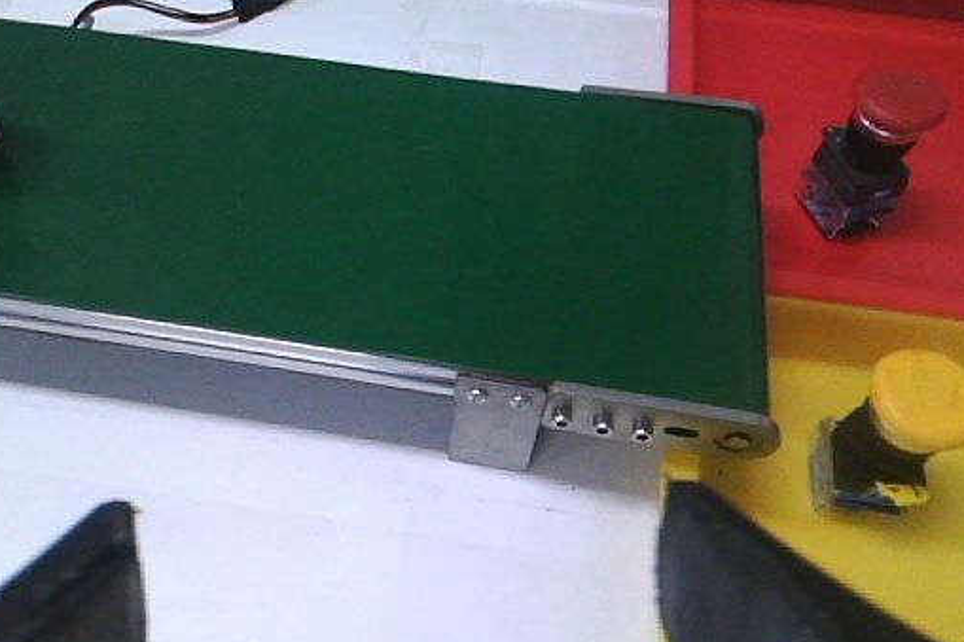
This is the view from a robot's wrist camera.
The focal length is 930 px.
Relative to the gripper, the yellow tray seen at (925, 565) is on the right.
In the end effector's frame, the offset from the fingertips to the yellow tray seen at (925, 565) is 20.3cm to the right, 15.2cm down and 21.2cm forward.
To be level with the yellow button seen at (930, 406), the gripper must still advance 19.3cm.
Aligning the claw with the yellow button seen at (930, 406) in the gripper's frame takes 18.0cm to the right and 7.4cm down.
